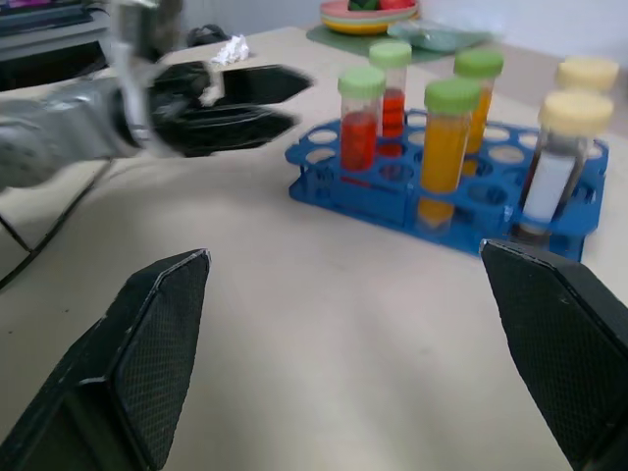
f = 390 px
point x=381, y=68 camera distance (inches): 12.0
point x=566, y=154 depth from viewpoint (inches): 8.6
measured depth of point x=597, y=104 (inches): 8.0
Euclidean point x=381, y=68–point x=273, y=194 (inches): 5.7
